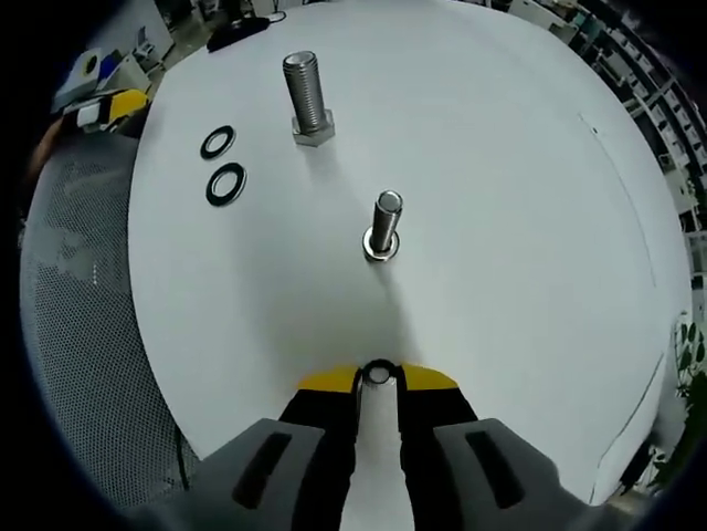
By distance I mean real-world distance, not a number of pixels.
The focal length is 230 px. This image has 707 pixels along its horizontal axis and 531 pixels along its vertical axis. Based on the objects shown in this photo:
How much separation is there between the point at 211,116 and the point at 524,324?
1.048 feet

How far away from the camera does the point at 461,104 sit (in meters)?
0.160

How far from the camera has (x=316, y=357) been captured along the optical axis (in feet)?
0.403

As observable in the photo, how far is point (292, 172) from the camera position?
14.3 cm

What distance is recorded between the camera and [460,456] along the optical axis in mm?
44

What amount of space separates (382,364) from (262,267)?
9.1 cm

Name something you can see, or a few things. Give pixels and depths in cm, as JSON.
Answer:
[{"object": "washer", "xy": [377, 376], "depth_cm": 12.2}, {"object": "stud", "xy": [383, 227], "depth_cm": 9.0}]

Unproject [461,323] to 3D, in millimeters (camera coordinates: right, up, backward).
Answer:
(55, -35, -128)

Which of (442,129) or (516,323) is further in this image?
(442,129)

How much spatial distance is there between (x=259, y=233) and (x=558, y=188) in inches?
9.59

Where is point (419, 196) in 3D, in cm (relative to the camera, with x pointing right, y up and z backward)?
(3.3, 4.3, -14.1)

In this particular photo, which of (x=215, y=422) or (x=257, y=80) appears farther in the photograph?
(x=257, y=80)

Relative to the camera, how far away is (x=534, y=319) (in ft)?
0.423

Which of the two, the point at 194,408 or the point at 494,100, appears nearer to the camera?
the point at 194,408

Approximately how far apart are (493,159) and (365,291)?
0.455ft

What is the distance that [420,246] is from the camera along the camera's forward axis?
0.135 m

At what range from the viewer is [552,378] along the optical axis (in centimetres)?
12.1

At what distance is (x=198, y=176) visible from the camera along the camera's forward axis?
0.470ft
